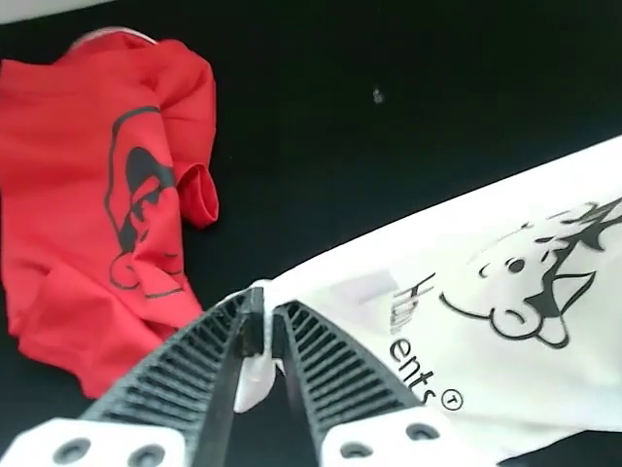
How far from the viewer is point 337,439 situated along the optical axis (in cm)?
7.4

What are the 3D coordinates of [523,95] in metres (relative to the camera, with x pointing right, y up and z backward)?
(0.132, 0.078, -0.262)

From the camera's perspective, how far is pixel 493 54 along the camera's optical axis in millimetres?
270

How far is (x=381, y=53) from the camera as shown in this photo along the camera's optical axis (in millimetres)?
285

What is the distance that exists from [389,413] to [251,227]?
21.2cm

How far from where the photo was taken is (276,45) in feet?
0.98

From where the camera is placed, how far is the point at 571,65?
26.0cm

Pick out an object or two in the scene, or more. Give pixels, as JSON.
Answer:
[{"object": "crumpled red shirt", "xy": [108, 195]}, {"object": "white shirt", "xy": [505, 293]}]

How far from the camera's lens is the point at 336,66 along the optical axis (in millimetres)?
289

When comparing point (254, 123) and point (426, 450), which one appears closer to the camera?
point (426, 450)

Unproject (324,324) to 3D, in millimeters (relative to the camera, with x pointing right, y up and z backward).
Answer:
(6, -24, -109)

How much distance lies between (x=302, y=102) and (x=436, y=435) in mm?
245

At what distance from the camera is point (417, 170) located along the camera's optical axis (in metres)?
0.27

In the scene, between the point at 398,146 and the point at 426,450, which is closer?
the point at 426,450

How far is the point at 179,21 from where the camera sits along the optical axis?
1.045 ft

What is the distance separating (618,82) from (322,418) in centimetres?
27.3

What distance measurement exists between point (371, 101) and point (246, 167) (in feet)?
0.30

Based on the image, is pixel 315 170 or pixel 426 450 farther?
pixel 315 170
